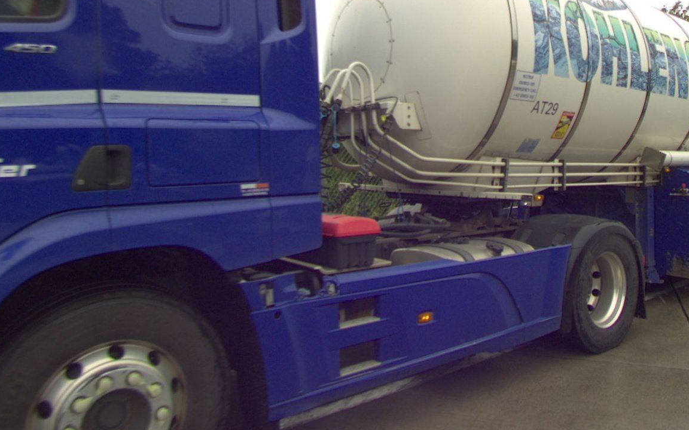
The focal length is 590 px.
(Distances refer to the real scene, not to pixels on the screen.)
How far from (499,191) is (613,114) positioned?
1.58m

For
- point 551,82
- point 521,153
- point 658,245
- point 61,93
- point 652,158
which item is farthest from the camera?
point 658,245

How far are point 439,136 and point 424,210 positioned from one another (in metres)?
1.26

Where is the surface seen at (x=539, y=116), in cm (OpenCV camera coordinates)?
(153, -74, 448)

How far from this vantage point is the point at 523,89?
4.22m

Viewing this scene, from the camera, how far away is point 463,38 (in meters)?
4.00

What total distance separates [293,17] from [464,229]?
2335mm

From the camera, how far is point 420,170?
4315mm

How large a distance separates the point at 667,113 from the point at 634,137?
52 cm

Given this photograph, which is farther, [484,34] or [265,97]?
[484,34]

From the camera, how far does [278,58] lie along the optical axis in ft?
9.43

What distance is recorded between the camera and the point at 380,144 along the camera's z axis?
4.31 meters

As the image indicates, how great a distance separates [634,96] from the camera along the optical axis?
16.8 ft

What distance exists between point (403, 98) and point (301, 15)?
153 cm

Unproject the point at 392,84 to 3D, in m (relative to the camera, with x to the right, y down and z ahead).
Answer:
(0.36, -0.93, 4.34)

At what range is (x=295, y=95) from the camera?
2923 millimetres

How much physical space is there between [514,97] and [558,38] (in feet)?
2.04

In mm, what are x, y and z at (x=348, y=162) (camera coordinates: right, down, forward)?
(46, -450, 5281)

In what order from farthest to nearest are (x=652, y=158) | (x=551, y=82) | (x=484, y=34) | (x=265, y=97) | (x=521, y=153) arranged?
(x=652, y=158)
(x=521, y=153)
(x=551, y=82)
(x=484, y=34)
(x=265, y=97)

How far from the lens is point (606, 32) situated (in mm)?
4773

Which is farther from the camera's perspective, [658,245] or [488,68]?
[658,245]

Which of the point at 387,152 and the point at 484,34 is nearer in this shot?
the point at 484,34

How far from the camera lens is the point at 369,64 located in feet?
14.6
